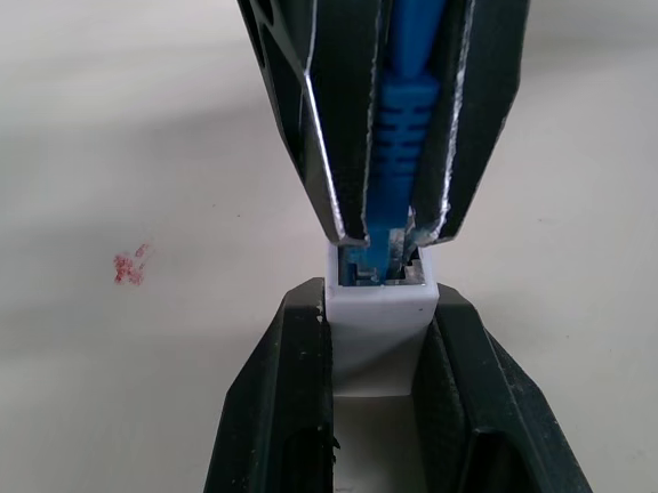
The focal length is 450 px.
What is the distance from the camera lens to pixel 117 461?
0.086m

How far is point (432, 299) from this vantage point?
0.235 feet

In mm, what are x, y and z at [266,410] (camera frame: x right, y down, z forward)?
(-9, 23, 61)

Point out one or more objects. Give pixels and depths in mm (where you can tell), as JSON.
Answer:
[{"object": "blue cable", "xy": [404, 110]}, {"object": "white coupler", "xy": [378, 314], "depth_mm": 72}]

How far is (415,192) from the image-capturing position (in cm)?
6.2

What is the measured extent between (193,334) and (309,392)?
52 millimetres

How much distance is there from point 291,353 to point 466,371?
26 mm

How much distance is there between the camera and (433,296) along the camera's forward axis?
0.235 ft

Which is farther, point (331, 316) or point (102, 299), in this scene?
point (102, 299)

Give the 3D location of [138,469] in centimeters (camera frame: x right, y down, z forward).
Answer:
(-3.7, 4.3, 8.5)

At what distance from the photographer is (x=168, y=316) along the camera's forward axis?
0.356 feet

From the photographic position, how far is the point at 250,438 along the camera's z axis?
0.195ft

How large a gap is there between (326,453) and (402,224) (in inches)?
1.32

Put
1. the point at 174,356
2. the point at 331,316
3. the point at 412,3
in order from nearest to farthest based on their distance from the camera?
the point at 412,3, the point at 331,316, the point at 174,356

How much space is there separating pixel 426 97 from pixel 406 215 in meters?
0.016

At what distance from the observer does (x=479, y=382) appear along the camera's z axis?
0.063 metres

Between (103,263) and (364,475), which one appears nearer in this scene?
(364,475)

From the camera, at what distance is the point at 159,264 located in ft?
0.386
